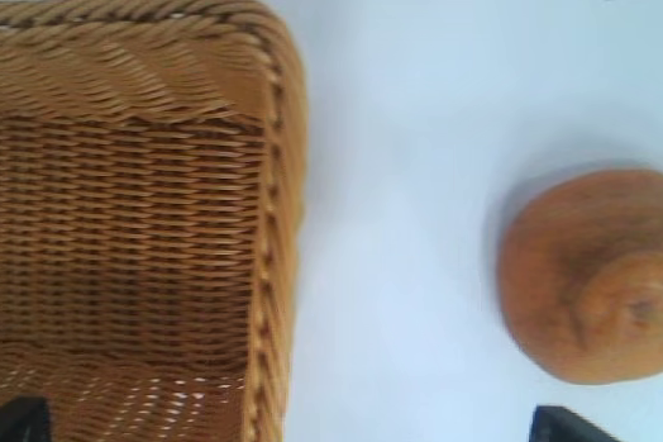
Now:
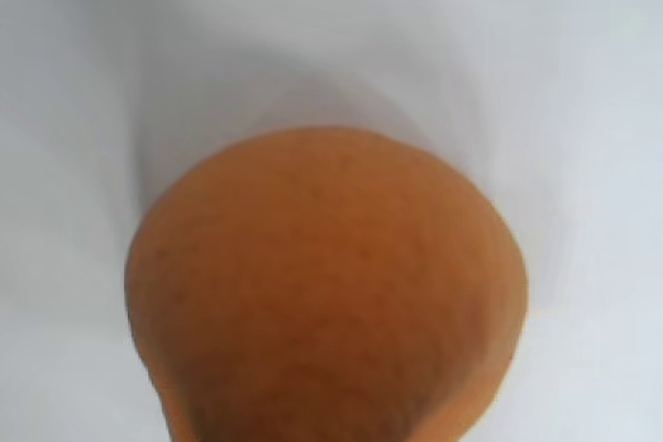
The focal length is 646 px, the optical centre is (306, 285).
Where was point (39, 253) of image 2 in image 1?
[442, 236]
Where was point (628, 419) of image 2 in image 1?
out of view
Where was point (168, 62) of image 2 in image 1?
[550, 154]
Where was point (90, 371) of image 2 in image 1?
[441, 308]
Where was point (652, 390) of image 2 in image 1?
out of view
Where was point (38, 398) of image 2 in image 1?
[402, 319]
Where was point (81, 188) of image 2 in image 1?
[481, 205]
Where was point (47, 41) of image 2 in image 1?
[494, 136]
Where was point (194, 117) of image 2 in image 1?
[555, 180]
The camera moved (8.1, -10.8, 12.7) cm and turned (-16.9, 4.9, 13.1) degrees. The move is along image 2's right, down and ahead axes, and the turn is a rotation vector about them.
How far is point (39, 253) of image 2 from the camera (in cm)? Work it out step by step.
Match in image 1: (442, 236)
Lens distortion: small
Corrected for the turn = (442, 236) rotated by (16.9, -4.9, -13.1) degrees = (355, 12)
Disparity in x = 355 - 39 = 316 px
Pixels from centre = 355 - 306 = 49 px
Depth = (focal length · move right - pixels from centre · move ahead) / disparity = (646 · 8.1 - 49 · 12.7) / 316 = (5232.6 - 622.3) / 316 = 4610.3 / 316 = 14.6 cm
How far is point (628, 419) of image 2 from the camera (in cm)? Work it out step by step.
Match in image 1: out of view, so can't triangulate
Estimated depth ≈ 14.8 cm
